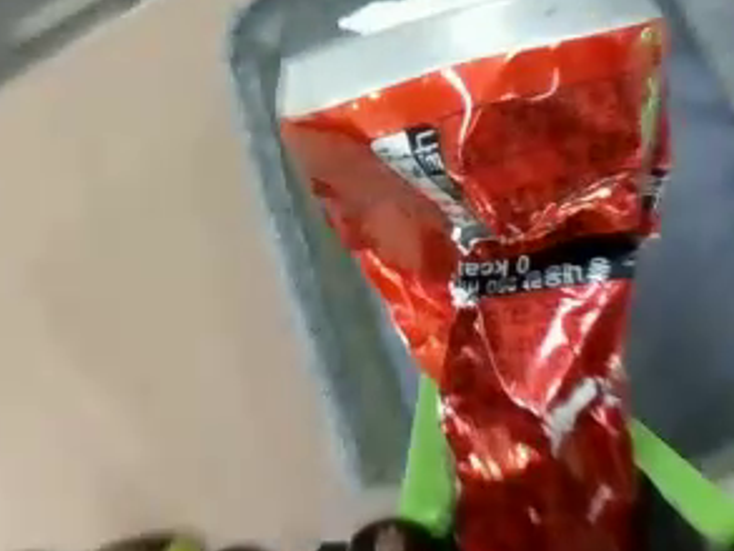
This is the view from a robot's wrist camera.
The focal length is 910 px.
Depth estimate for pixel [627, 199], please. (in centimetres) approx. 10.1 cm
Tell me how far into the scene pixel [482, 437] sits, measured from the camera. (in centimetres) approx. 11.1 cm
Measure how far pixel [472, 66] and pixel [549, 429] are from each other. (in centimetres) approx. 4.6 cm
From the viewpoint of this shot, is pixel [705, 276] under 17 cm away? no
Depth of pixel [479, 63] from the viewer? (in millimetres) approx. 94 mm
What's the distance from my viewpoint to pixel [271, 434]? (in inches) approx. 16.9 in
